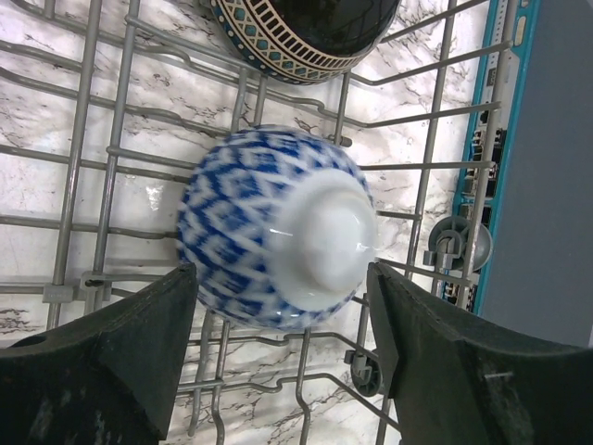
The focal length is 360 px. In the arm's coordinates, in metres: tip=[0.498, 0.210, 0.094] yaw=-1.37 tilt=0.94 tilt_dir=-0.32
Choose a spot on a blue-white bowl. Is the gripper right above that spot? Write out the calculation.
Blue-white bowl: pixel (250, 214)
Where the gripper would land: (285, 272)
Gap right in the picture ~ -0.014 m
Gap up in the picture ~ 0.024 m
Picture right, in the arm's axes = (cos(yaw), sin(yaw)) = (cos(-1.37), sin(-1.37)) = (0.199, -0.980)
Picture up, in the arm's axes = (-sin(yaw), cos(yaw)) = (0.980, 0.199)
Move = gap right * picture right + gap up * picture up = -0.014 * (0.199, -0.980) + 0.024 * (0.980, 0.199) = (0.021, 0.018) m
New position = tip + move = (0.498, 0.210) + (0.021, 0.018) = (0.519, 0.228) m
Distance to move = sqrt(0.021**2 + 0.018**2) = 0.028 m
Lined up (within 0.02 m)? 0.028 >= 0.02, so no
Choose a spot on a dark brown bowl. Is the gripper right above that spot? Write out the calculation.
Dark brown bowl: pixel (306, 28)
Where the gripper would land: (285, 272)
Gap right in the picture ~ 0.023 m
Gap up in the picture ~ 0.107 m
Picture right, in the arm's axes = (cos(yaw), sin(yaw)) = (cos(-1.37), sin(-1.37)) = (0.199, -0.980)
Picture up, in the arm's axes = (-sin(yaw), cos(yaw)) = (0.980, 0.199)
Move = gap right * picture right + gap up * picture up = 0.023 * (0.199, -0.980) + 0.107 * (0.980, 0.199) = (0.109, -0.001) m
New position = tip + move = (0.498, 0.210) + (0.109, -0.001) = (0.607, 0.209) m
Distance to move = sqrt(0.109**2 + (-0.001)**2) = 0.109 m
Lined up (within 0.02 m)? 0.109 >= 0.02, so no
